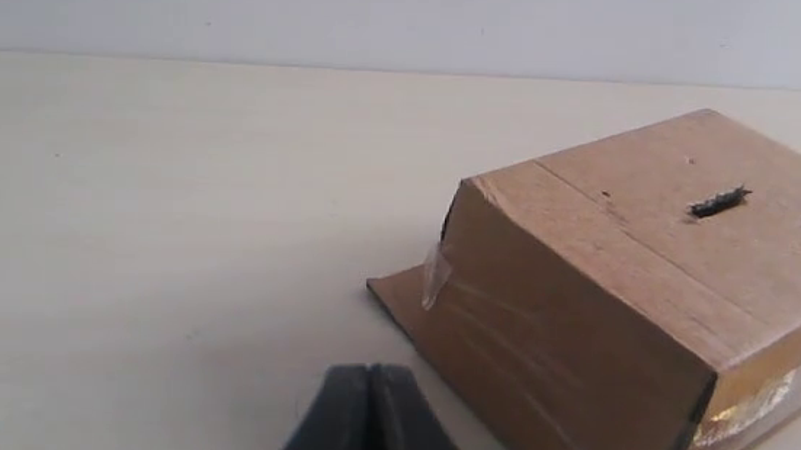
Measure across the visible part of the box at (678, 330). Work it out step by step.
Actual span: about 16.0 cm
Edges: (545, 156), (760, 436)
Apparent span = sqrt((760 - 545)^2 + (436 - 156)^2) = 353 px
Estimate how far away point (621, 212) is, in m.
0.32
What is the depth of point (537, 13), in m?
0.67
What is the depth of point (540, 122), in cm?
63.4
